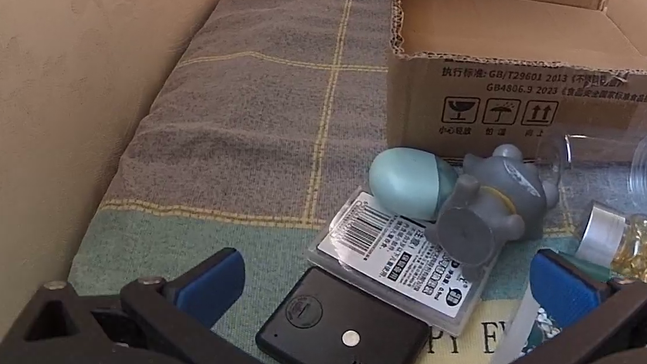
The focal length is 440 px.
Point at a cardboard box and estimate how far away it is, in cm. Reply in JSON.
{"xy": [508, 41], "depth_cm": 37.0}
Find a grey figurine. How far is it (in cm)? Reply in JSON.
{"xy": [498, 201], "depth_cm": 19.7}
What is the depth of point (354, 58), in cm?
35.5
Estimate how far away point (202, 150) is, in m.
0.263
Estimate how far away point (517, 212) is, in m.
0.205
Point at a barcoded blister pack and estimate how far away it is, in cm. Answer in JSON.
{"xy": [378, 251], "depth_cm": 21.7}
